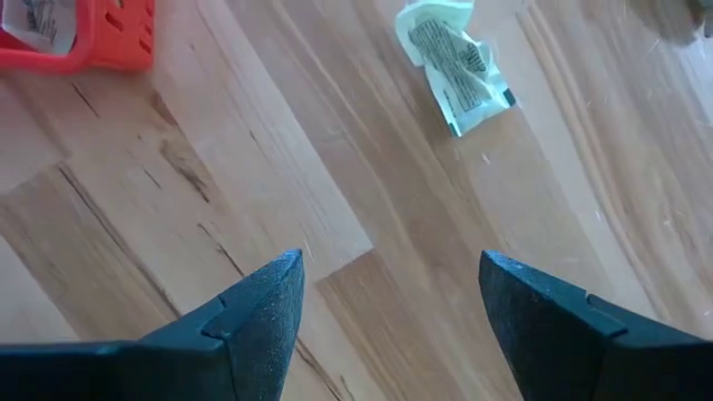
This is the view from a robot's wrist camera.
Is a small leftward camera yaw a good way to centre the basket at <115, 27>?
Yes.
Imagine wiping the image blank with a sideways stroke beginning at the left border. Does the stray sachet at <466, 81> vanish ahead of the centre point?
No.
